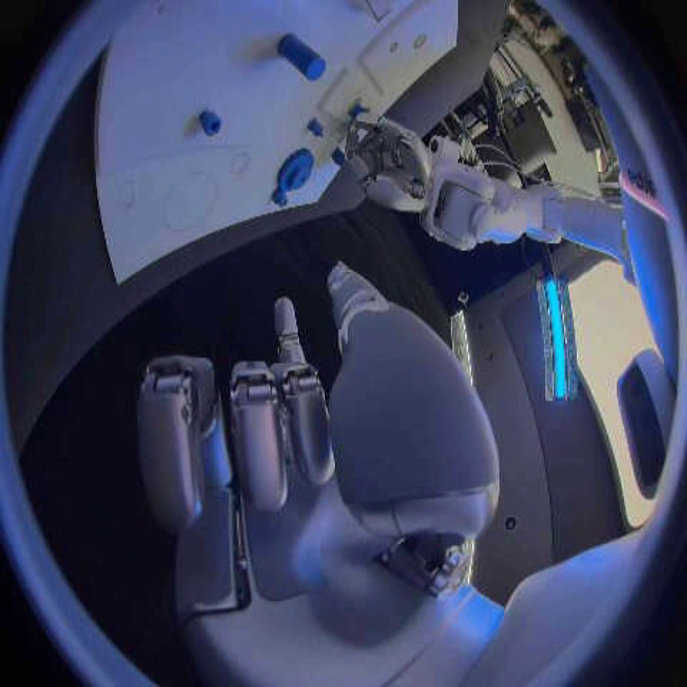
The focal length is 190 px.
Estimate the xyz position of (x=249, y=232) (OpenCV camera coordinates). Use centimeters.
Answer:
(-16.0, -15.9, 30.4)

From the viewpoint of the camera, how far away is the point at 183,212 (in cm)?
14.0

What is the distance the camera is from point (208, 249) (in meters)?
0.239

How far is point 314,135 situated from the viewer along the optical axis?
7.29 inches

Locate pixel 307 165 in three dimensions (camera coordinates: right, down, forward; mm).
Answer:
(-45, -201, 226)

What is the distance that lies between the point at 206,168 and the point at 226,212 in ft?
0.256

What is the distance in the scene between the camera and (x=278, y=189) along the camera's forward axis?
0.800ft

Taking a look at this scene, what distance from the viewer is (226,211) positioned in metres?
0.199

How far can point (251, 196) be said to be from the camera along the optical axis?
21.6cm

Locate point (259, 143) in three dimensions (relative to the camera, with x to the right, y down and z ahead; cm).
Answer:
(-8.4, -16.9, 15.2)

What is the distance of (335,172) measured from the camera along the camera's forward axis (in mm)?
337

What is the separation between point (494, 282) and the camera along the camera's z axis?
2147mm

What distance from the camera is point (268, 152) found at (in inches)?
6.80
